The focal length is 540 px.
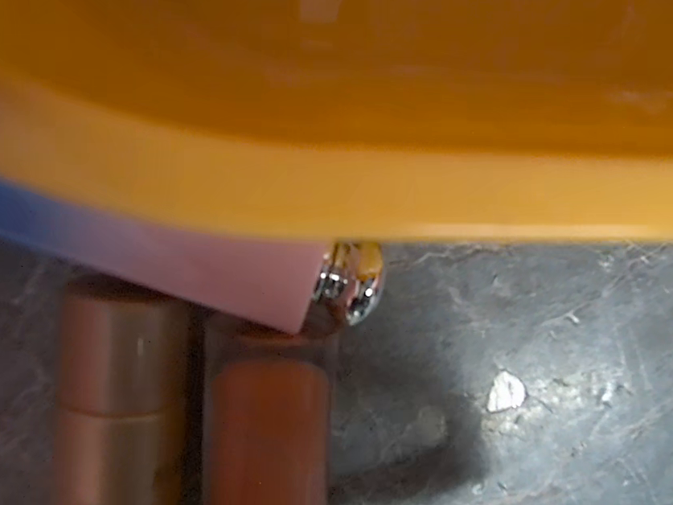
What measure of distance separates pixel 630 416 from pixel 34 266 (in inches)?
4.92

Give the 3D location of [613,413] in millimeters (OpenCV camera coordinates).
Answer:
(63, 34, 115)

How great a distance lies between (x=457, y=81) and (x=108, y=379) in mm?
74

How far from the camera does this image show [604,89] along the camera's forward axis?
10.0cm

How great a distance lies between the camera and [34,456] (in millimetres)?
105

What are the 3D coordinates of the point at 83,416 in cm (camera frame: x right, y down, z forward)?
(-3.9, 2.4, 8.6)

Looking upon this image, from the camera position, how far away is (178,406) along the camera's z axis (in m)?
0.093

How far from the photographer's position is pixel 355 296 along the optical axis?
0.091 metres

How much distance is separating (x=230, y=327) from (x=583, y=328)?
74 mm

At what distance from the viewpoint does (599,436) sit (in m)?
0.116

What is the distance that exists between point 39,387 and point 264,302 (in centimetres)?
5.0

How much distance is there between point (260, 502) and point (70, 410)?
3.3cm

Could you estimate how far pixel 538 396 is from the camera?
0.113 m

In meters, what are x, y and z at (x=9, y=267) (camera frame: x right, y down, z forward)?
(-0.056, 0.003, 0.100)

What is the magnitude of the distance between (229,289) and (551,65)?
0.069 metres

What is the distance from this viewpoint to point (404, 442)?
0.366 ft

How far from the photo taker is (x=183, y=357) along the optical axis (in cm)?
9.2

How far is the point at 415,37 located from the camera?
0.096m
